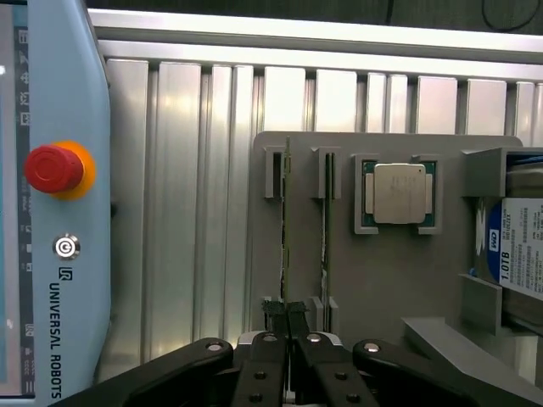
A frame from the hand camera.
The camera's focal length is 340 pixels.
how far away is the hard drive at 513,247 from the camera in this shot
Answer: 21.1 centimetres
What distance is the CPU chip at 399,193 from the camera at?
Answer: 23.8 centimetres
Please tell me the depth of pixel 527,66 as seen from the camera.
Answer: 26.2 centimetres
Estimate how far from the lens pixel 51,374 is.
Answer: 22.2 centimetres
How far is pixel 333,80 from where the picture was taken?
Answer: 25.6 centimetres
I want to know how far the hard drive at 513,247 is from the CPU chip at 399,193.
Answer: 7.7 centimetres
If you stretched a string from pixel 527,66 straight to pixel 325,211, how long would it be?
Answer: 20.1 centimetres
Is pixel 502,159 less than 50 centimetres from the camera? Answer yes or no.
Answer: yes
